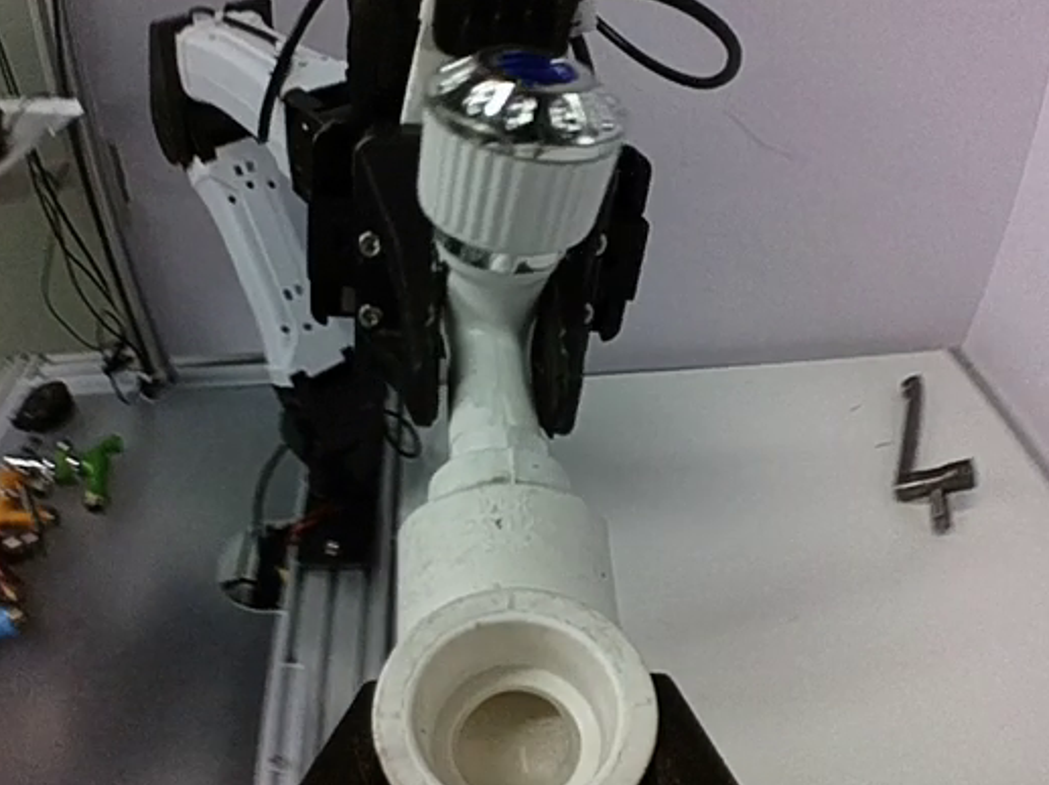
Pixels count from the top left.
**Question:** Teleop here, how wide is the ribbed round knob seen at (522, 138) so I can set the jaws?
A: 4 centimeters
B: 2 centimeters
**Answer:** A

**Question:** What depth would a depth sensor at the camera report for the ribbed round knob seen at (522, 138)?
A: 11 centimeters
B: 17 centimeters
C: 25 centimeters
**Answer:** A

